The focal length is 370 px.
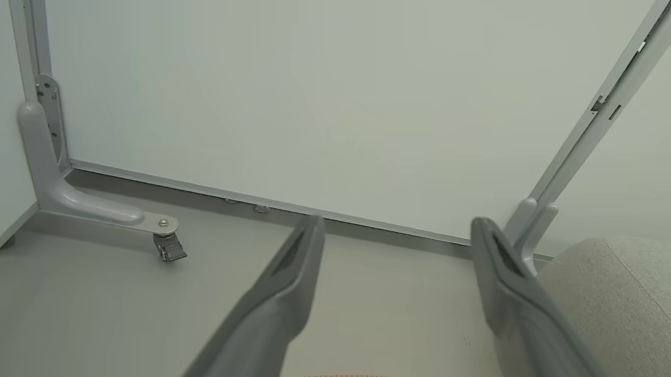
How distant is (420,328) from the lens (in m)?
0.717

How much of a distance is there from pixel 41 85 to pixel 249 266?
1.517 ft

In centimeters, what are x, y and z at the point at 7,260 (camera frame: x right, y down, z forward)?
(-53.4, 11.9, 64.1)

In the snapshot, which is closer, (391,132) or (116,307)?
(116,307)

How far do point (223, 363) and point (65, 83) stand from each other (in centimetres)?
77.2

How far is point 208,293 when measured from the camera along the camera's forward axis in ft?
2.217

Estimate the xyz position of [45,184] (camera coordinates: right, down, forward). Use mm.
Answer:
(-452, -6, 624)

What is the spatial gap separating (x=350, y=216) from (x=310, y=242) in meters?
0.741

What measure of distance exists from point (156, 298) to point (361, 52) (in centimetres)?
54.3

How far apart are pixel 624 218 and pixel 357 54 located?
0.808 m

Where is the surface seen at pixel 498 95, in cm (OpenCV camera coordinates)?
(31.6, -18.1, 68.4)

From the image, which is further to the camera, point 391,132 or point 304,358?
point 391,132

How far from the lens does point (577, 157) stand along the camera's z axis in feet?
2.502

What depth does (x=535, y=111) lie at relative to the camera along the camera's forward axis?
2.302 feet

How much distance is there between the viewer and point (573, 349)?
5.9 centimetres

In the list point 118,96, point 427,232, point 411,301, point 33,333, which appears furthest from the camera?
point 427,232

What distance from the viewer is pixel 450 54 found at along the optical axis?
2.102ft

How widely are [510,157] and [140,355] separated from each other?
76.5cm

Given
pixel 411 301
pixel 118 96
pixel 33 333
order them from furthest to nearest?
1. pixel 411 301
2. pixel 118 96
3. pixel 33 333

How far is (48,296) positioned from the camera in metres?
0.607

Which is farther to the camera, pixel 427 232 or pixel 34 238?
pixel 427 232

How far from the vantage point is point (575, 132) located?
2.388 feet

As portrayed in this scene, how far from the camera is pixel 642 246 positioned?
1.750ft
